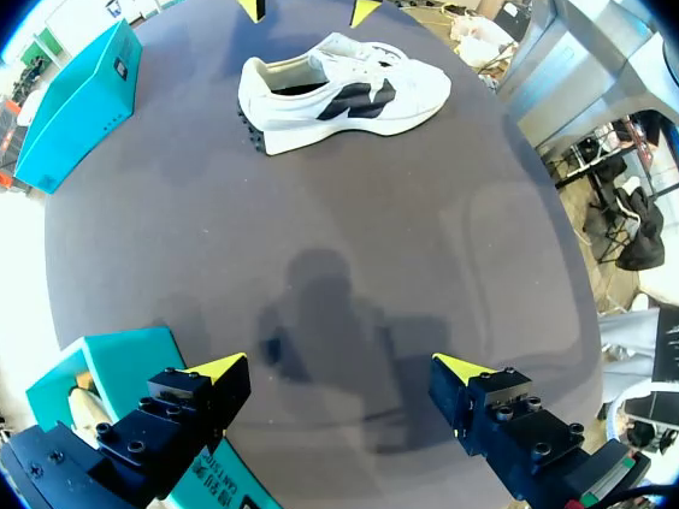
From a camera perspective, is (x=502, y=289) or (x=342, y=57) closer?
(x=342, y=57)

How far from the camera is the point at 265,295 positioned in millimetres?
273

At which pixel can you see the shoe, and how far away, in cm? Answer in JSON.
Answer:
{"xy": [343, 88], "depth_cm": 23.2}

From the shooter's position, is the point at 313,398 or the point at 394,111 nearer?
the point at 313,398

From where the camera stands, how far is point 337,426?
251mm

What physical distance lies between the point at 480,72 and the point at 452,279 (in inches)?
46.08

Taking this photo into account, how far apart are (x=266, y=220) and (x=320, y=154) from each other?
0.354 ft

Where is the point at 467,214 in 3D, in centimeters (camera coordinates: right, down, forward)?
(16.8, -5.3, 30.2)

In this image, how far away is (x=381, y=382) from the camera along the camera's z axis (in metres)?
0.26

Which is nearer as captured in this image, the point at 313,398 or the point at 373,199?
the point at 313,398

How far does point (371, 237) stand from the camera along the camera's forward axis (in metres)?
0.29

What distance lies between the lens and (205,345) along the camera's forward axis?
0.26 m

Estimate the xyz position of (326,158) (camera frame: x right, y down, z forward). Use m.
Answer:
(-0.016, -0.121, 0.305)

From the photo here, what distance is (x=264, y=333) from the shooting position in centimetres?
26.6

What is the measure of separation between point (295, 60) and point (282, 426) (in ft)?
1.41

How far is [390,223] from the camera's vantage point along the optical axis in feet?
0.96

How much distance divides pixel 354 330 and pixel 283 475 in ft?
0.75

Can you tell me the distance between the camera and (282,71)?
0.772 feet
